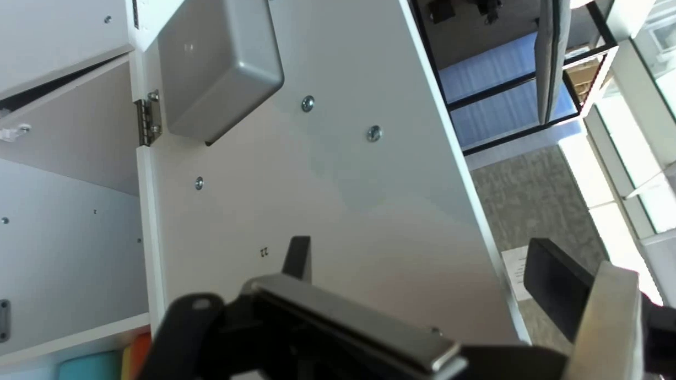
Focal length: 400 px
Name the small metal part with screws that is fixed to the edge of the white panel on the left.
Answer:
A hinge
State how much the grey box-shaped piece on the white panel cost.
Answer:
I can't tell its price from the photo.
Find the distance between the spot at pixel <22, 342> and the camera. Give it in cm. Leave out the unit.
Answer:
43.7
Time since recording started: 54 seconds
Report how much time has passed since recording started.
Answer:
54 seconds have passed since recording started.
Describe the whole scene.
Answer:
A tilted view shows a white panel with several screws and a grey box-shaped piece attached to it, next to an open white compartment on the left. Black gripper parts reach in from the bottom and right edges. In the background there is a grey floor and bright light coming through large windows.
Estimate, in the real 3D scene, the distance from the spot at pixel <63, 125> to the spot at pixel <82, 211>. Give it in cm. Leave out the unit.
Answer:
15.9
